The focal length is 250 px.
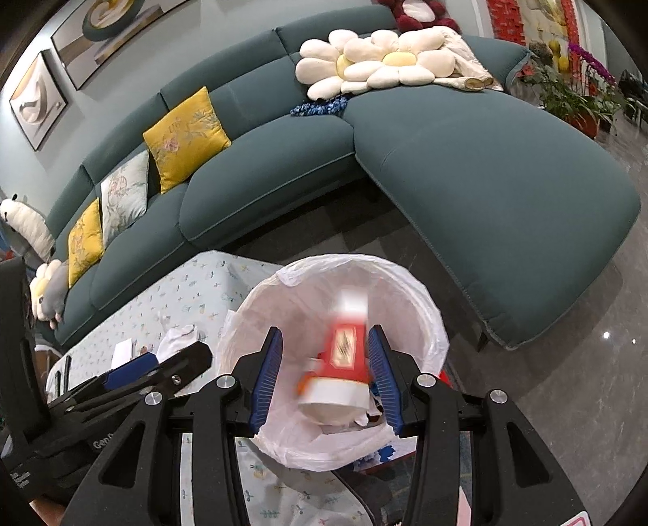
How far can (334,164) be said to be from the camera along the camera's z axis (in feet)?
2.571

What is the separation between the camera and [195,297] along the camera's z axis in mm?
409

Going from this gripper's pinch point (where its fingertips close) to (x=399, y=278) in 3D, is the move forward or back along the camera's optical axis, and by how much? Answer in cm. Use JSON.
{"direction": "forward", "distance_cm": 14.3}

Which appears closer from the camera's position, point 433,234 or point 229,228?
point 433,234

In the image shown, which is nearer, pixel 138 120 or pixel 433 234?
pixel 433 234

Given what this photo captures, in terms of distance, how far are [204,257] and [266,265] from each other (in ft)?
0.432

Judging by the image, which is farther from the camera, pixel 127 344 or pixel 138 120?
pixel 138 120

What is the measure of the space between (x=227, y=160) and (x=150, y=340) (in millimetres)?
735

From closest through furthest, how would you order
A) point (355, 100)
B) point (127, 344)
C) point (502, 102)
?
point (127, 344) → point (502, 102) → point (355, 100)

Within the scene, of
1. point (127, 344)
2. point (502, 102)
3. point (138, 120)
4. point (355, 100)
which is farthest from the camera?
point (138, 120)

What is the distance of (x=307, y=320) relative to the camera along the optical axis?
15.75 inches

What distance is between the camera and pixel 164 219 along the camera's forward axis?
2.728ft

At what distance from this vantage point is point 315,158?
76.3cm

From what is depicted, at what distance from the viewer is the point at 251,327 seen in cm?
32.6

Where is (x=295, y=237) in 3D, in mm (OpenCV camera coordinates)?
(-129, -148, 1076)

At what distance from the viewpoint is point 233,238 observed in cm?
91.3

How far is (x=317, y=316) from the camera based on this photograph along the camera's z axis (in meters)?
0.398

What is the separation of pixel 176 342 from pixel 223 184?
2.024 feet

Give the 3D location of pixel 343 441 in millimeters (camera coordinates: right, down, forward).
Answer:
(19, 180, 224)

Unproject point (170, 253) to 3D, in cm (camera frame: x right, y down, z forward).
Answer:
(-58.5, -7.1, 81.9)

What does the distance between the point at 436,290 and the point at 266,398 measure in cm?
75.7

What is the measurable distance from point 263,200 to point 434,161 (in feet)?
1.823

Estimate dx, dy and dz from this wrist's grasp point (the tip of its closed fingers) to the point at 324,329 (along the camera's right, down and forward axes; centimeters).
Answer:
(-0.4, 6.1, 29.2)

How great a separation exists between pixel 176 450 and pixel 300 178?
0.820m

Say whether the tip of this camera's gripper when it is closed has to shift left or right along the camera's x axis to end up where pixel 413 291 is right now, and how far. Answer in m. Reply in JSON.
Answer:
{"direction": "right", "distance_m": 0.093}

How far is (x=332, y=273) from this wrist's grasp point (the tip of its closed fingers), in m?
0.198

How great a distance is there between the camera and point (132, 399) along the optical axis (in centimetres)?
7.1
